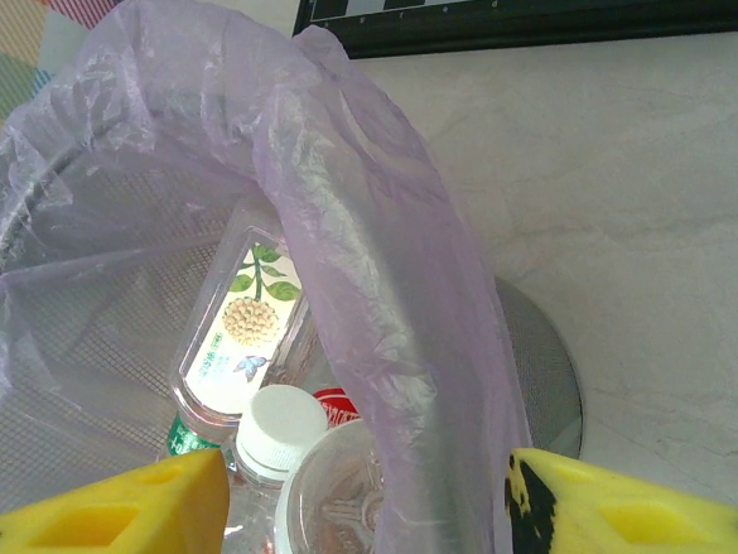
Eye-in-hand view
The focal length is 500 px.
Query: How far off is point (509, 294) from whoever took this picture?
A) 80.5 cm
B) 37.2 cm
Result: B)
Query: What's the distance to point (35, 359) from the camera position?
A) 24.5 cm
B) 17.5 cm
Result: A)
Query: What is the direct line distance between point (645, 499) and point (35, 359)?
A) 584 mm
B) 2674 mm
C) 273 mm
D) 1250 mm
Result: C)
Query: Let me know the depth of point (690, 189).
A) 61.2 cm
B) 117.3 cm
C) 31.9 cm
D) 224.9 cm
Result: C)
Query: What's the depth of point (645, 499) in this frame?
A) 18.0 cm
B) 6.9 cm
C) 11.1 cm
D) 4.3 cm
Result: B)
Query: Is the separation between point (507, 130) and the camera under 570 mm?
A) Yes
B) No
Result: A)
